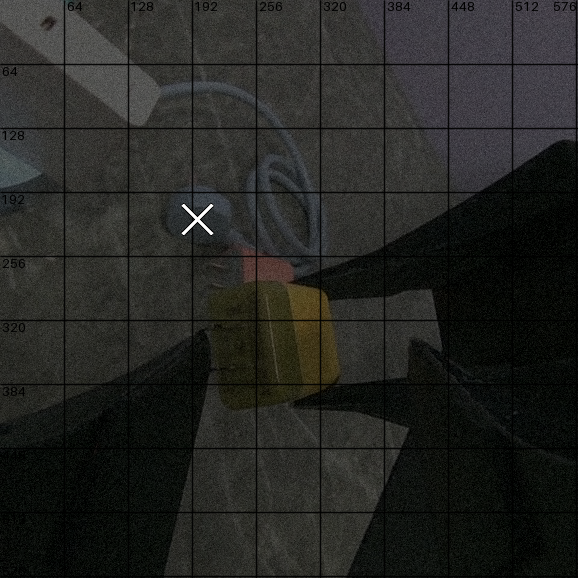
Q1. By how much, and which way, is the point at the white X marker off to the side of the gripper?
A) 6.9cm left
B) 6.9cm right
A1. A

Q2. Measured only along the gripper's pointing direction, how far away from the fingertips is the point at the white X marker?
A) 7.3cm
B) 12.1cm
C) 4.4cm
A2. B

